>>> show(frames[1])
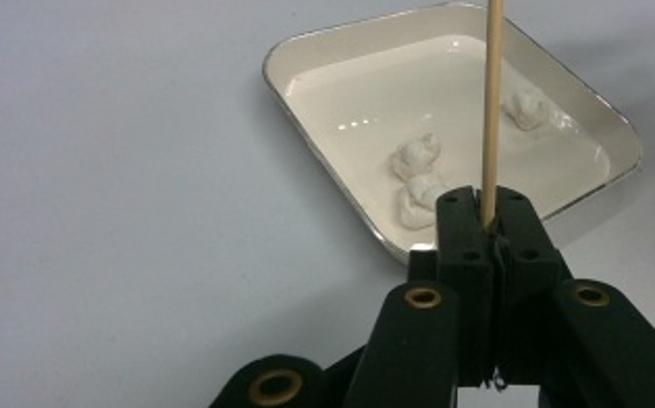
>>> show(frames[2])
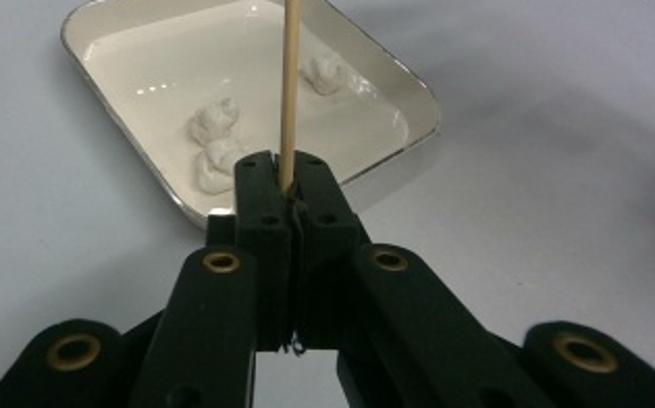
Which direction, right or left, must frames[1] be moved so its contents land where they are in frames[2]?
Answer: Left
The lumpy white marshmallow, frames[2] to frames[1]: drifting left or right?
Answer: Right
